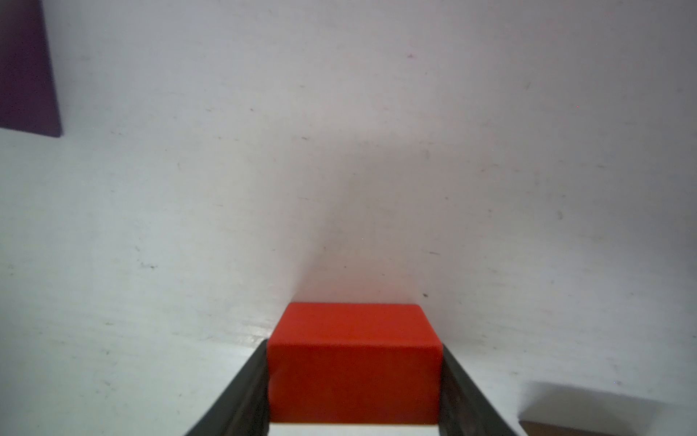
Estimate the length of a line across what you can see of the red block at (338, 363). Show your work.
True span ≈ 5.7 cm
Endpoints: (268, 362), (441, 365)
Span in the image = sqrt((441 - 268)^2 + (365 - 362)^2) = 173 px
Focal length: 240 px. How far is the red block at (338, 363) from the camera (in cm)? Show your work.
Distance from the camera = focal length * true span / span in the image = 240 * 5.7 / 173 = 7.9 cm
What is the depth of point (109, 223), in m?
0.104
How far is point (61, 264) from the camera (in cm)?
10.5
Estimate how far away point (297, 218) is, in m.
0.106
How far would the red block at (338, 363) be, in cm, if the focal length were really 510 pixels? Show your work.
Distance from the camera = focal length * true span / span in the image = 510 * 5.7 / 173 = 16.8 cm
